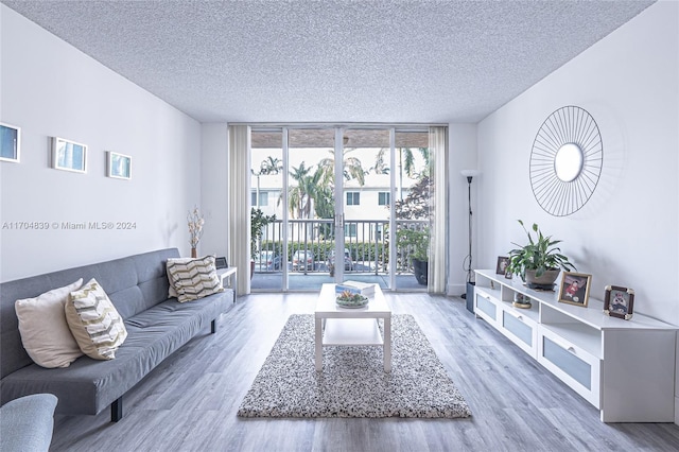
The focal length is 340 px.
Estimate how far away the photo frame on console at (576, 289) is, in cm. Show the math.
Edges: (577, 272), (572, 304)
True size ≈ 23.9 cm
Apparent size = √((577 - 572)² + (304 - 272)²) = 32 px
Distance = focal length × true size / apparent size = 340 × 23.9 / 32 = 253.9 cm
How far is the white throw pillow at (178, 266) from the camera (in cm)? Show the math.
Edges: (186, 257), (168, 297)
True size ≈ 43.3 cm
Apparent size = √((186 - 168)² + (297 - 257)²) = 44 px
Distance = focal length × true size / apparent size = 340 × 43.3 / 44 = 334.6 cm
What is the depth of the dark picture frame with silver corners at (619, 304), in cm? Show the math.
Edges: (619, 286), (619, 318)
True size ≈ 20.4 cm
Apparent size = 318 - 286 = 32 px
Distance = focal length × true size / apparent size = 340 × 20.4 / 32 = 216.7 cm
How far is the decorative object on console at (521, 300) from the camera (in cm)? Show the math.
Edges: (512, 302), (531, 302)
True size ≈ 17.2 cm
Apparent size = 531 - 512 = 19 px
Distance = focal length × true size / apparent size = 340 × 17.2 / 19 = 307.8 cm
